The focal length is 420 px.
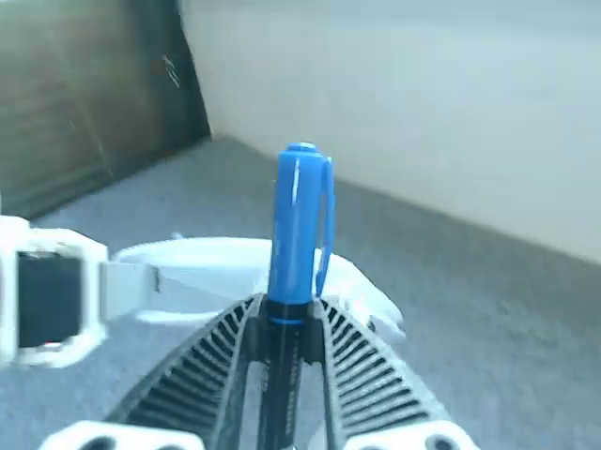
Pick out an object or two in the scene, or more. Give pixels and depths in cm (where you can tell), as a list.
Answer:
- pouch [208, 262]
- blue-capped pen [298, 220]: 11.9 cm

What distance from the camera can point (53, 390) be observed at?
1.180ft

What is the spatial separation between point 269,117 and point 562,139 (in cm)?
42.2

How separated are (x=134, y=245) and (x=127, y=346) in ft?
0.517

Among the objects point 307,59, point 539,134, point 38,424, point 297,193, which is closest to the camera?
point 297,193

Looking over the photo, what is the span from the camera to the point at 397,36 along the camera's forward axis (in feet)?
1.562

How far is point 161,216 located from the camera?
56.4 centimetres

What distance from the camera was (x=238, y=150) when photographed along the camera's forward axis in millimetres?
702

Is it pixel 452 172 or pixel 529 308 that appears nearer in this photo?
pixel 529 308

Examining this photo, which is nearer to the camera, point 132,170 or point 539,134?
point 539,134

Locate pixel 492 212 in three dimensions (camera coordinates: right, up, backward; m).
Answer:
(0.215, 0.016, -0.512)

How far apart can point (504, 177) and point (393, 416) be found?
46.0 centimetres

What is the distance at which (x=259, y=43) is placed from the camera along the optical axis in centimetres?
61.3

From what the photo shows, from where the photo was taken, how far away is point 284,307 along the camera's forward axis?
0.402 ft

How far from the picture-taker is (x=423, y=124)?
0.515m

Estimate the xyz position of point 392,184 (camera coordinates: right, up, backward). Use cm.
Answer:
(10.9, 5.8, -58.9)

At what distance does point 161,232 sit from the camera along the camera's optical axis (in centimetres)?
53.6

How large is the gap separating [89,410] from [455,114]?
462 millimetres
